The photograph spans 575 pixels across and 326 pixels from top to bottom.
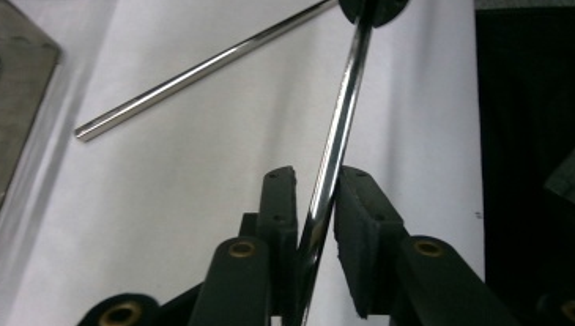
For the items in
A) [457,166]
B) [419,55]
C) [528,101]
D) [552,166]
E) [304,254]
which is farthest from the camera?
[528,101]

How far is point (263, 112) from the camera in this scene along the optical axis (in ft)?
0.605

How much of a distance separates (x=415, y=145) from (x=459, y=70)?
4.9 cm

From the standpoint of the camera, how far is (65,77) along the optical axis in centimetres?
20.9

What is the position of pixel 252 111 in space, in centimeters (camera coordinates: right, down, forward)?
(-1.9, -2.8, 18.5)

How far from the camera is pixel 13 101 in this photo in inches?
7.23

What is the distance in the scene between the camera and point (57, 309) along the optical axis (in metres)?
0.162

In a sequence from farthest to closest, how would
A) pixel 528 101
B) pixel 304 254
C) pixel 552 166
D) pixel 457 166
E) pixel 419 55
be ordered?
pixel 528 101
pixel 552 166
pixel 419 55
pixel 457 166
pixel 304 254

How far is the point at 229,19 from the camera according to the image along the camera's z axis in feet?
0.687

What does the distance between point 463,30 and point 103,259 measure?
0.223 metres

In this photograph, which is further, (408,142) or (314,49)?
(314,49)

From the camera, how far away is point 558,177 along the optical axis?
20.3 cm

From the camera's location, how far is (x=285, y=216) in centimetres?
8.0

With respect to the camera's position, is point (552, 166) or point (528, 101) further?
point (528, 101)

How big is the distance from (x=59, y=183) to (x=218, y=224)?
0.311ft

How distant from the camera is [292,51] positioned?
0.195 m

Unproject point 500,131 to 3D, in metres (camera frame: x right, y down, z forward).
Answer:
(0.143, -0.021, 0.230)

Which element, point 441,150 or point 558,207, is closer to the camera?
point 441,150

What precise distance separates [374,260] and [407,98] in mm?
123

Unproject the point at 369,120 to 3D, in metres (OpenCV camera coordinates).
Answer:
(0.042, -0.022, 0.175)

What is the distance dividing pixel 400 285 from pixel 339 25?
0.167m

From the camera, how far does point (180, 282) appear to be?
159 mm

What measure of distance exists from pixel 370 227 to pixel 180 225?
0.119 metres
